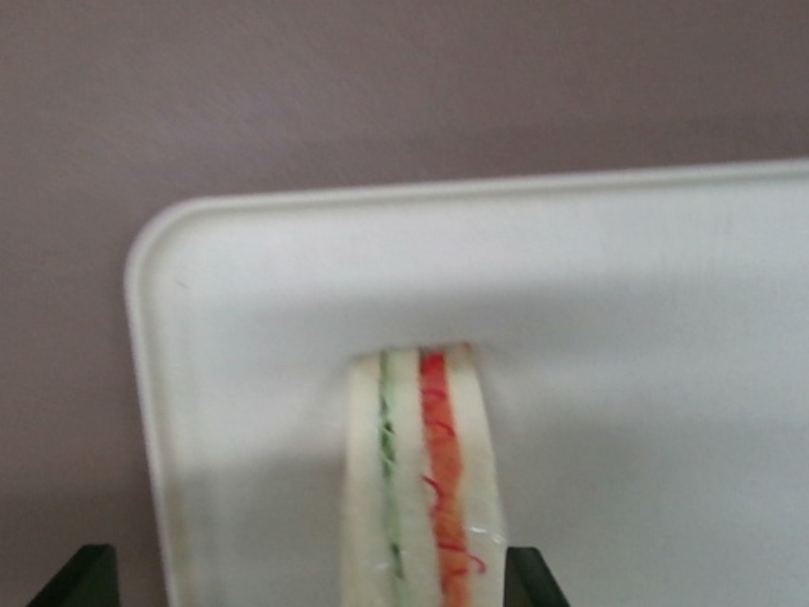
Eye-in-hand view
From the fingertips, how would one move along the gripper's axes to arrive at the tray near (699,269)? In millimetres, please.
Right by 143 millimeters / up by 66 millimeters / forward by 102 millimeters
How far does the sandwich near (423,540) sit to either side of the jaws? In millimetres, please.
Right by 31 millimeters
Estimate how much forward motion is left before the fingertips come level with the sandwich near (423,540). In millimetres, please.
47 millimeters
